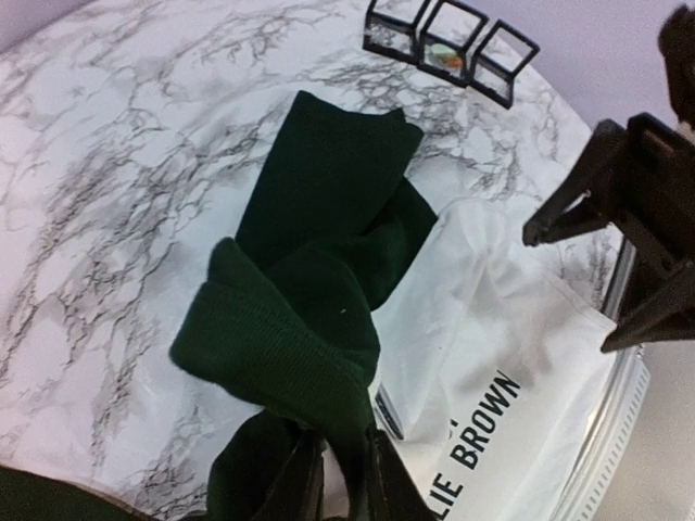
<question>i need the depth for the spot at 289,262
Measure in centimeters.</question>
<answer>approximately 26.1 cm</answer>
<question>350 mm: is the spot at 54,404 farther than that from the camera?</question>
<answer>nope</answer>
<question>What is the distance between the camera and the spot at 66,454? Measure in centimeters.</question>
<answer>approximately 18.6 cm</answer>
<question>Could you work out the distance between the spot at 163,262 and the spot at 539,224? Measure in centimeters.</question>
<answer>approximately 24.7 cm</answer>
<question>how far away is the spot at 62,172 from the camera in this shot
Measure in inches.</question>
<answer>approximately 9.8 in</answer>
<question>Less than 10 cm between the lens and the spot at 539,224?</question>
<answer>nope</answer>
